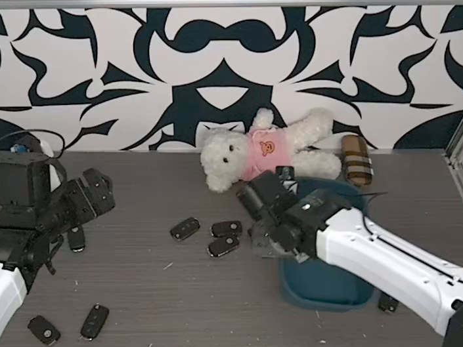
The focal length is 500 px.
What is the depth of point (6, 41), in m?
1.023
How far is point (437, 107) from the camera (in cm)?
117.1
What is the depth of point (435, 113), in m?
1.177
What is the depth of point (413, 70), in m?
1.092
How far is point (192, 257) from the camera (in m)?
1.041
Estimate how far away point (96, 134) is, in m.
1.223
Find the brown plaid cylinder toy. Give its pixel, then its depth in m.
(358, 166), 1.164 m
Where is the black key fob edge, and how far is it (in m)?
(219, 229), 1.065 m
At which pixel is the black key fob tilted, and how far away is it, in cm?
(183, 229), 106.2 cm
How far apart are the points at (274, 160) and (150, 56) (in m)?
0.354
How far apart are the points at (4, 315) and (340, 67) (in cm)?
87.2
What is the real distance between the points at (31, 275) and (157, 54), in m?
0.640
